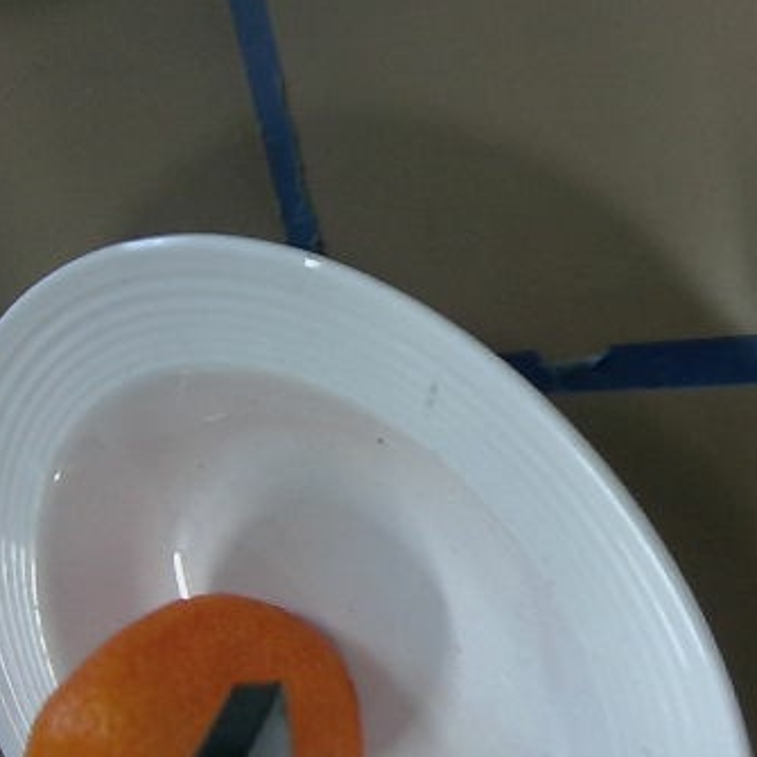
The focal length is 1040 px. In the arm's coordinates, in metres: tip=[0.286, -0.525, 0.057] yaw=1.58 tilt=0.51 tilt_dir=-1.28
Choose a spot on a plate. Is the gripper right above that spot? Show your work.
Plate: pixel (195, 414)
Spot straight below the gripper: (678, 612)
Offset right in the picture ~ -0.123 m
Offset up in the picture ~ 0.018 m
Picture right, in the arm's axes = (cos(yaw), sin(yaw)) = (cos(1.58), sin(1.58)) = (-0.009, 1.000)
Picture up, in the arm's axes = (-sin(yaw), cos(yaw)) = (-1.000, -0.009)
Move = offset right * picture right + offset up * picture up = -0.123 * (-0.009, 1.000) + 0.018 * (-1.000, -0.009) = (-0.017, -0.123) m
Goal = tip + move = (0.286, -0.525) + (-0.017, -0.123) = (0.269, -0.648) m
Distance to move = sqrt((-0.017)**2 + (-0.123)**2) = 0.124 m
Lined up (within 0.02 m)? 0.124 >= 0.02, so no
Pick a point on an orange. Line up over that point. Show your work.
Orange: pixel (116, 740)
Spot straight below the gripper: (678, 612)
Offset right in the picture ~ -0.113 m
Offset up in the picture ~ -0.041 m
Picture right, in the arm's axes = (cos(yaw), sin(yaw)) = (cos(1.58), sin(1.58)) = (-0.009, 1.000)
Picture up, in the arm's axes = (-sin(yaw), cos(yaw)) = (-1.000, -0.009)
Move = offset right * picture right + offset up * picture up = -0.113 * (-0.009, 1.000) + (-0.041) * (-1.000, -0.009) = (0.042, -0.113) m
Goal = tip + move = (0.286, -0.525) + (0.042, -0.113) = (0.328, -0.638) m
Distance to move = sqrt(0.042**2 + (-0.113)**2) = 0.121 m
Lined up to begin with (within 0.02 m)? 0.121 >= 0.02, so no
